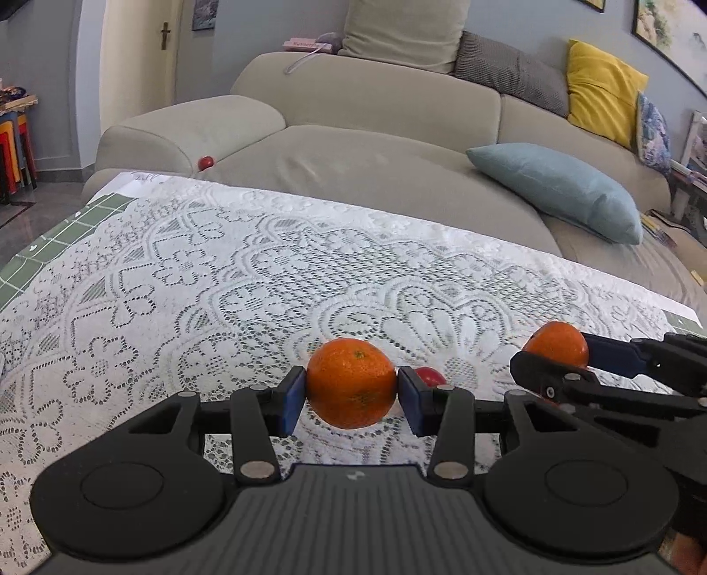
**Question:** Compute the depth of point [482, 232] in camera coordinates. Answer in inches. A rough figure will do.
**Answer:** 19 in

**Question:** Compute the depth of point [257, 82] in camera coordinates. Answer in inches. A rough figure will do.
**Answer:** 39 in

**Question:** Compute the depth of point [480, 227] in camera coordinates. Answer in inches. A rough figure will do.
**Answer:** 20 in

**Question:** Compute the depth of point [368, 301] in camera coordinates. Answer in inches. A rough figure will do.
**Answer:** 12 in

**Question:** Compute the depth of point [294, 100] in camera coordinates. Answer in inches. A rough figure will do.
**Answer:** 40 in

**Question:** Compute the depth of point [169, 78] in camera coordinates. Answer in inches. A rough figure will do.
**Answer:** 78 in

